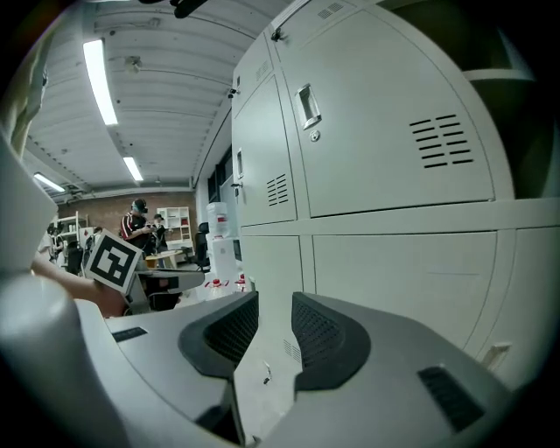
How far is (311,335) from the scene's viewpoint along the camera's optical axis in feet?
0.25

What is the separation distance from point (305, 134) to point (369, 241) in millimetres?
213

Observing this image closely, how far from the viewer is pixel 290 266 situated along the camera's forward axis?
0.28m

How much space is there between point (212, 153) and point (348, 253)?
3230 millimetres

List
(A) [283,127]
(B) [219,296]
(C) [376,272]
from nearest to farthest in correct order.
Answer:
(C) [376,272], (A) [283,127], (B) [219,296]

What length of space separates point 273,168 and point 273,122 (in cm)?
12.4

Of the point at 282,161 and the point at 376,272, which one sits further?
the point at 282,161

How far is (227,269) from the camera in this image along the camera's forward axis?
1583mm

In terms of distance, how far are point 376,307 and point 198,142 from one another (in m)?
3.45

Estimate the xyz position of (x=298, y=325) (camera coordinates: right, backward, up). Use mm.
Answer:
(19, -94, -80)

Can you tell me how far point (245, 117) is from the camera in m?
0.38

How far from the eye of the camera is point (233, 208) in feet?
8.27

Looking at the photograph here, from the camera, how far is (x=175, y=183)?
365.4 centimetres

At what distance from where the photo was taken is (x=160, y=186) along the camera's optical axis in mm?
3339

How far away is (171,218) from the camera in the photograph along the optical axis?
3.67 m

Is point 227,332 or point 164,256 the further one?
point 164,256

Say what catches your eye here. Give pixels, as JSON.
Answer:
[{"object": "people", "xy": [140, 224]}, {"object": "dark fitting", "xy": [267, 380]}, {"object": "open locker", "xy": [516, 123]}]

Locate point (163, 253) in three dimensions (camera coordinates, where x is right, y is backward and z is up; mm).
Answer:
(-1676, -1608, -384)
